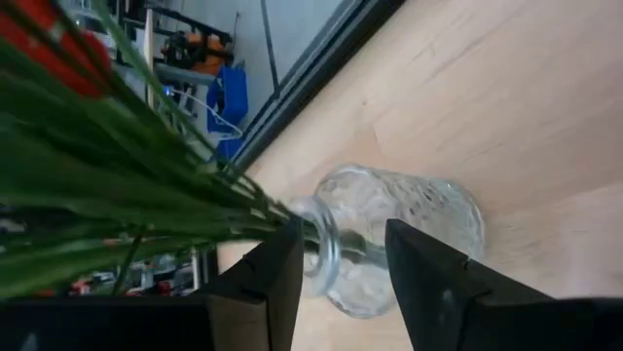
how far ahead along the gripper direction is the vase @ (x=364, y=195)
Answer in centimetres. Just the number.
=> 3.1
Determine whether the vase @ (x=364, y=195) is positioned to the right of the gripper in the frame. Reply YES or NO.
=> YES
